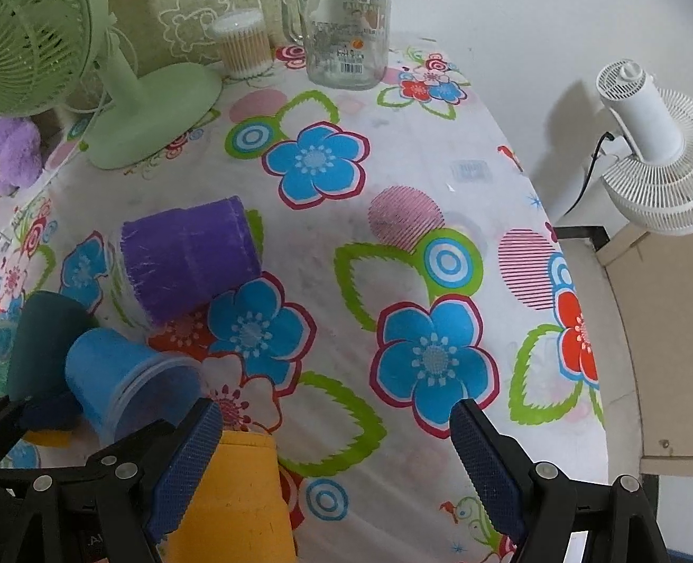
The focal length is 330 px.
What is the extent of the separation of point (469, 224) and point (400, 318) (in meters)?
0.09

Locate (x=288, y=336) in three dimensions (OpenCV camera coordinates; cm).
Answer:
(-3.5, 3.3, 19.3)

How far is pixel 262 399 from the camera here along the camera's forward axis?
0.18 meters

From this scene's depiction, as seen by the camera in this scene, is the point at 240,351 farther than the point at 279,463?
Yes

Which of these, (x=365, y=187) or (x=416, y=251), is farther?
(x=365, y=187)

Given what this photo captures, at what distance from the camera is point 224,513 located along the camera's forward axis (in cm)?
10.7

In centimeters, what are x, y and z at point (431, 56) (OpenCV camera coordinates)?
(10.4, -27.7, 31.8)

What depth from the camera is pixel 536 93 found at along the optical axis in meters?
0.44

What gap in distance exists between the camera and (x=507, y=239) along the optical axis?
8.54 inches

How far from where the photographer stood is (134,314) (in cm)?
20.0

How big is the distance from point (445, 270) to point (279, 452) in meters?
0.15

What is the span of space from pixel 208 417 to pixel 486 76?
1.856ft

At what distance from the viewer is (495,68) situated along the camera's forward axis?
1.304 feet

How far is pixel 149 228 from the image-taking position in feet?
0.49

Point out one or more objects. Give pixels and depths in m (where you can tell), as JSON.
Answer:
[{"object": "glass jar", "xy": [346, 23]}, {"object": "yellow cup", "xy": [238, 515], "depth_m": 0.109}, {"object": "floral tablecloth", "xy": [391, 208], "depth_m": 0.226}, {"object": "green desk fan", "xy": [21, 34]}, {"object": "purple plush toy", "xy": [5, 150]}, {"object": "white fan", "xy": [666, 160]}]

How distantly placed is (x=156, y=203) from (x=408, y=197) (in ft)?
0.68

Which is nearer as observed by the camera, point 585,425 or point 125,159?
point 585,425

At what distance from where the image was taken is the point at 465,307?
0.20 m
